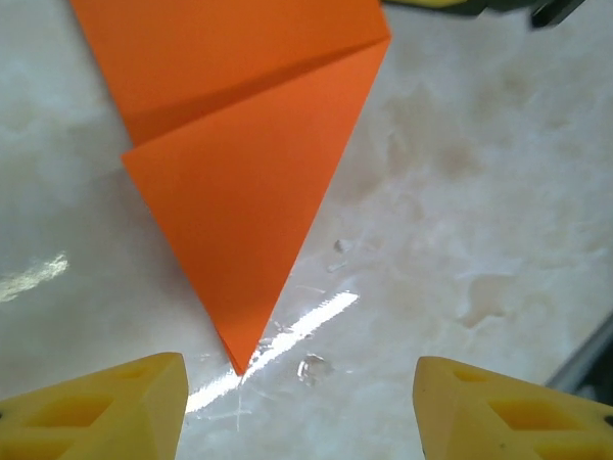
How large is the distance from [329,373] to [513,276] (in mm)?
132

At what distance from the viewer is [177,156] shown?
0.125 meters

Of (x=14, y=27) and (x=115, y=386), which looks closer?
(x=115, y=386)

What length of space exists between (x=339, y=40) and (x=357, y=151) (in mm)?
65

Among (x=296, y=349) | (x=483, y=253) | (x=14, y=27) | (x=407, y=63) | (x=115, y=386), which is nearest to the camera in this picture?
(x=115, y=386)

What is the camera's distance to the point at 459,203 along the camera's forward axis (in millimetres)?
222

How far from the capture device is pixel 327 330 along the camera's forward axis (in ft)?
0.605

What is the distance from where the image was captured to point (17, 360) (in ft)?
0.435

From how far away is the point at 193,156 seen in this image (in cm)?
12.7

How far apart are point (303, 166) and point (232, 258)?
0.040 meters

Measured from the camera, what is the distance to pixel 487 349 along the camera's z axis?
23.1cm

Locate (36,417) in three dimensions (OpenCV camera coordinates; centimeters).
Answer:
(-4.4, 3.0, 6.3)

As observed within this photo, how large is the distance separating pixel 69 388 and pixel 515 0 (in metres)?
0.173

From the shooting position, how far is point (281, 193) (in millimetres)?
139

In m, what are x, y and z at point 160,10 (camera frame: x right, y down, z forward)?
(-0.050, -0.075, 0.136)

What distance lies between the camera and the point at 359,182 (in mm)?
193

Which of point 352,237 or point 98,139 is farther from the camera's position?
point 352,237

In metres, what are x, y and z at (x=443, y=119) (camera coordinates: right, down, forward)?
(0.074, -0.060, 0.218)

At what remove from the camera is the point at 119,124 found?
0.147m

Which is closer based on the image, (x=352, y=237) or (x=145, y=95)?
(x=145, y=95)

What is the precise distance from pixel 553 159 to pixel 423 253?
0.124 metres

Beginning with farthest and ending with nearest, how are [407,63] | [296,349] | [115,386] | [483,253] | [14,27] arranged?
[483,253] > [407,63] > [296,349] > [14,27] > [115,386]

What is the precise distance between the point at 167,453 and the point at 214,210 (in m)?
0.073
